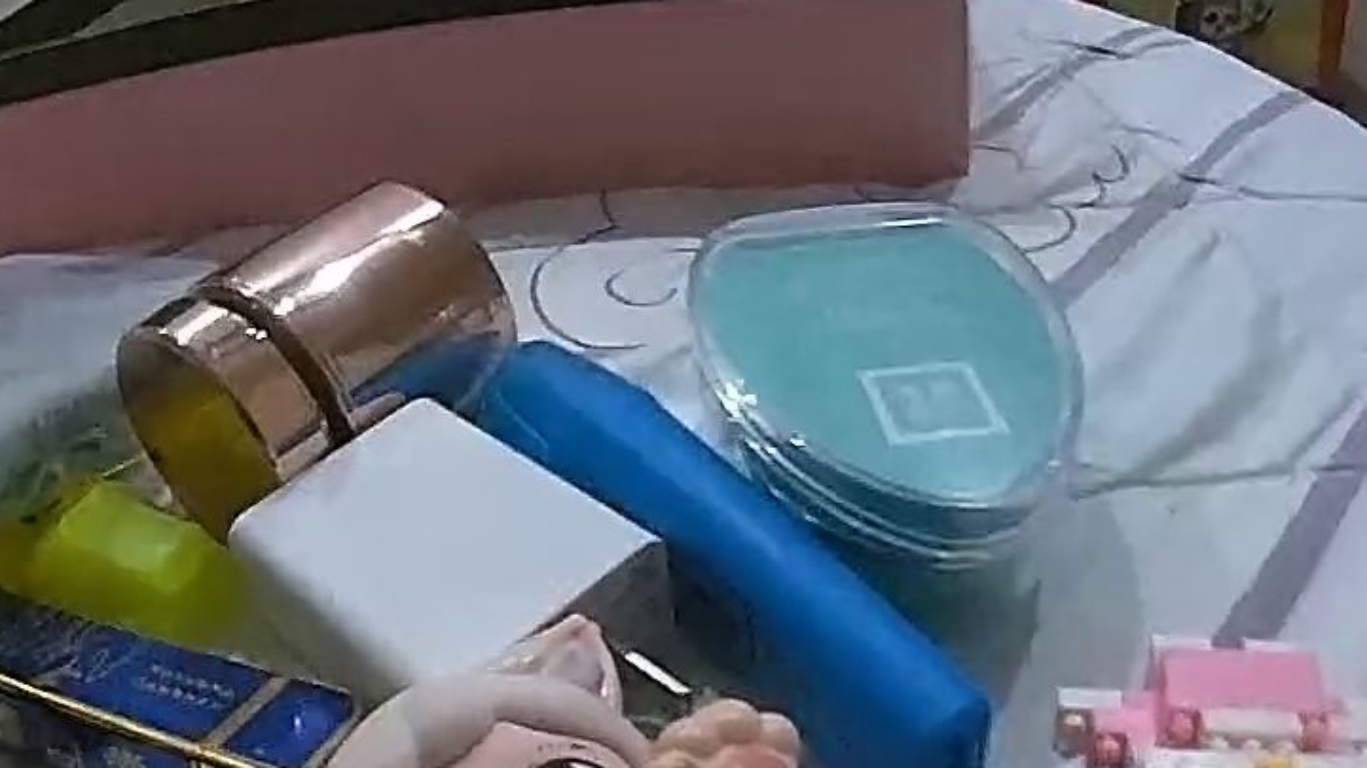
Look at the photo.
Should a person facing the camera turn left to look at the copper-capped jar?
no
If air were blown at the copper-capped jar from the photo's middle outward, which way would the copper-capped jar be pushed, left or right?
left
